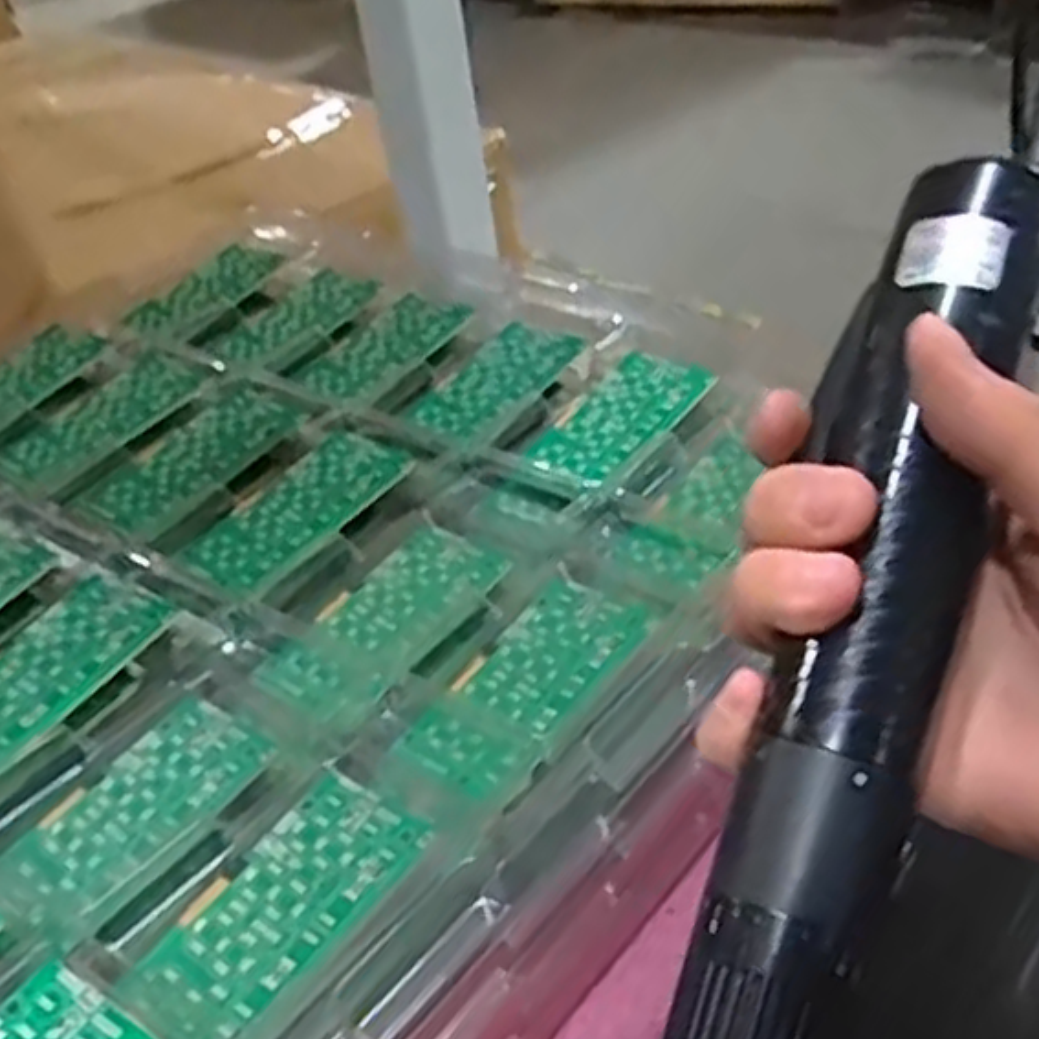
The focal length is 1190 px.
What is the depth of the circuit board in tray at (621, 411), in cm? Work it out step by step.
Endpoints: (525, 461), (714, 376)
Real size ~ 9.0 cm
Size in pixels = sqrt((714 - 525)**2 + (461 - 376)**2) = 207 px
Distance = focal length * real size / size in pixels = 1190 * 9.0 / 207 = 51.7 cm
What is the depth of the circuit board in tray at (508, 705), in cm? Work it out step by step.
Endpoints: (618, 595), (445, 788)
Real size ~ 8.9 cm
Size in pixels = sqrt((618 - 445)**2 + (788 - 595)**2) = 259 px
Distance = focal length * real size / size in pixels = 1190 * 8.9 / 259 = 40.9 cm
